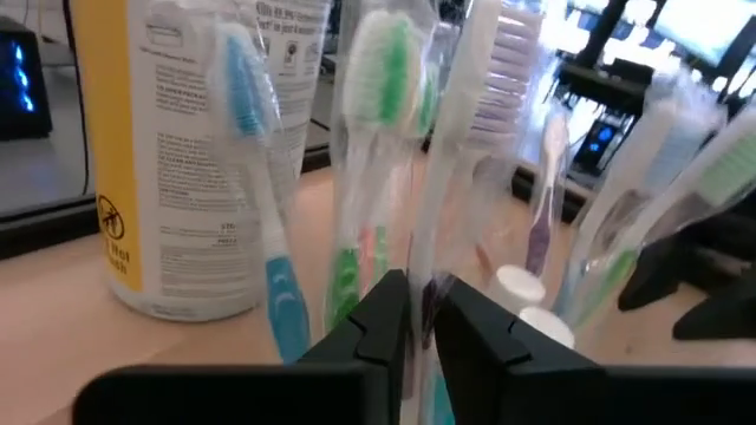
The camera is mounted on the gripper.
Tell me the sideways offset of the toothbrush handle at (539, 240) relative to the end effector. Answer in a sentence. The sideways correction needed to align the end effector with the toothbrush handle at (539, 240) is 0.081m right.
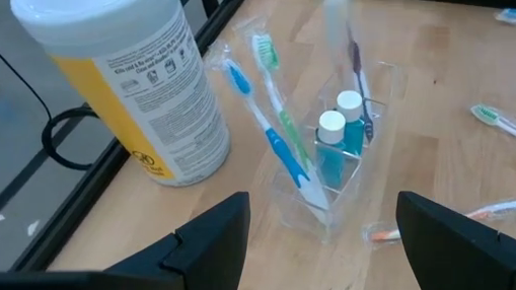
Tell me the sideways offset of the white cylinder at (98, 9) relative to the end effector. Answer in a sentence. The sideways correction needed to align the end effector with the white cylinder at (98, 9) is 0.130m left.
